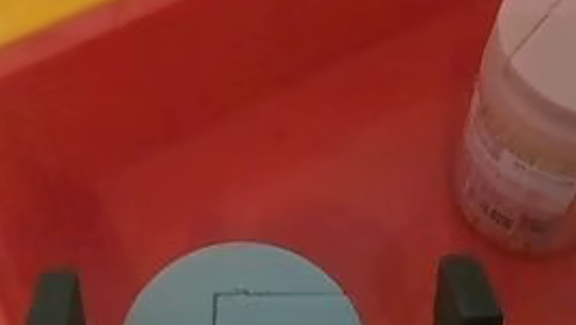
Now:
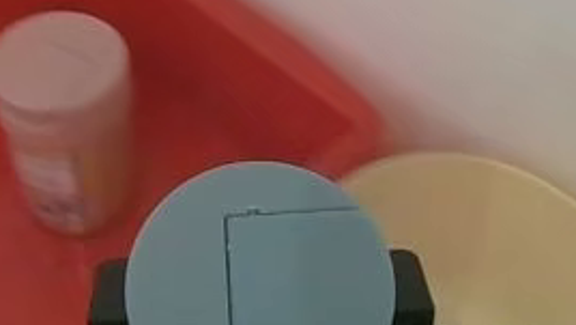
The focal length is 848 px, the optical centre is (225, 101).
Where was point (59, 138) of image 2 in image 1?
out of view
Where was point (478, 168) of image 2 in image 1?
out of view
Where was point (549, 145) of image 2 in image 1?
out of view
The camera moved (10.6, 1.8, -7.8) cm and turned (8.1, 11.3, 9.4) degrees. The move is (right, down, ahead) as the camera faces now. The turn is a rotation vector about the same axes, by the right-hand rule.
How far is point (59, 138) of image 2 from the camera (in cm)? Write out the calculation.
Same point in image 1: out of view, so can't triangulate
Estimated depth: about 29.4 cm
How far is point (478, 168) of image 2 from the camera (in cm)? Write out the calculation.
Same point in image 1: out of view, so can't triangulate
Estimated depth: about 27.6 cm
